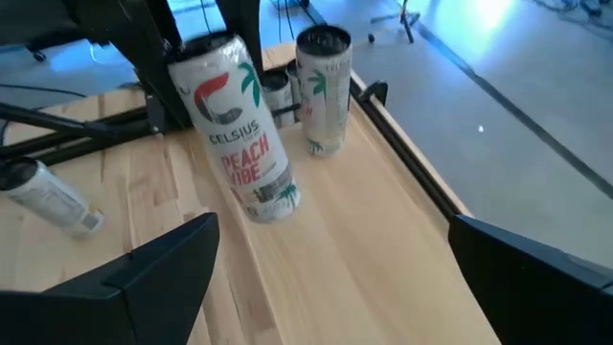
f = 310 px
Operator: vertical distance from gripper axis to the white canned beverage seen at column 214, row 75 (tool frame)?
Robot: Should be 0.044 metres up.
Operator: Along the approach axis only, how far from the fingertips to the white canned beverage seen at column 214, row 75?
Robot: 0.108 metres more.
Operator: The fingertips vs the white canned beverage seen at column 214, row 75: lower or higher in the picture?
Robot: In the picture, the fingertips appear lower than the white canned beverage seen at column 214, row 75.
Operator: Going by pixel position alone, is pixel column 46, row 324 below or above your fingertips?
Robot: Pixel column 46, row 324 appears below the fingertips in the image.
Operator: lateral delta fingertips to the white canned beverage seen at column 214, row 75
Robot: Best guess: 0.073 metres to the left.
